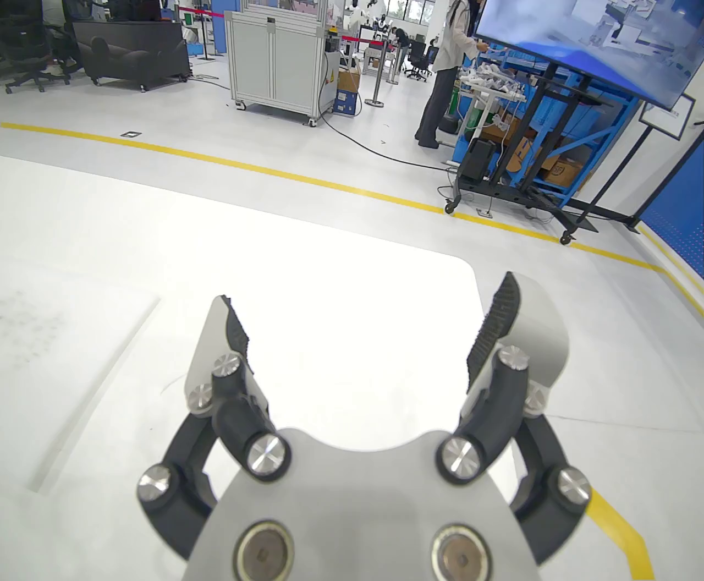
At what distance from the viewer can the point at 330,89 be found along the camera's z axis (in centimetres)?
314.4

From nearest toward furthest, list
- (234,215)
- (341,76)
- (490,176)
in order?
(234,215)
(490,176)
(341,76)

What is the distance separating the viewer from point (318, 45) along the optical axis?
2479mm

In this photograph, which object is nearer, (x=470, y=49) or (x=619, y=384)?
(x=619, y=384)

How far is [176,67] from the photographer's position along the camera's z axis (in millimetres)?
3201

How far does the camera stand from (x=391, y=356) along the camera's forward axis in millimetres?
300

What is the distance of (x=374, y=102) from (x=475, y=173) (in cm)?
306.7

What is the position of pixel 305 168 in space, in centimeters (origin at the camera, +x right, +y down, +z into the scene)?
(-43.1, -90.9, 216.4)

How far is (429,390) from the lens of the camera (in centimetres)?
28.1

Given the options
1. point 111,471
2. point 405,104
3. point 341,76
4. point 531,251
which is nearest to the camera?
point 111,471

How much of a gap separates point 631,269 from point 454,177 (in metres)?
1.612

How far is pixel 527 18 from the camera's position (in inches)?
51.87

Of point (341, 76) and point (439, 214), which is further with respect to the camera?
point (341, 76)

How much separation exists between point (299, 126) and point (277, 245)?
3025mm

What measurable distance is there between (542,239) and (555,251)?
0.141 m

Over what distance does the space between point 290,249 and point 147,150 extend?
241.7 cm

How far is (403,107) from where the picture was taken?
428.6 cm

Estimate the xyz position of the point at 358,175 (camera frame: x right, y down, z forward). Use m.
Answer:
(0.010, -0.872, 2.236)

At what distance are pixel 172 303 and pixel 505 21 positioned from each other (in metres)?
2.074

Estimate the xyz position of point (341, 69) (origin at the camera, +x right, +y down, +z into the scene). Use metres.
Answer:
(-0.207, -2.671, 3.249)

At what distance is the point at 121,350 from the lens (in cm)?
24.2

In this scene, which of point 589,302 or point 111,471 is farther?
point 589,302

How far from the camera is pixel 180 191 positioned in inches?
64.91
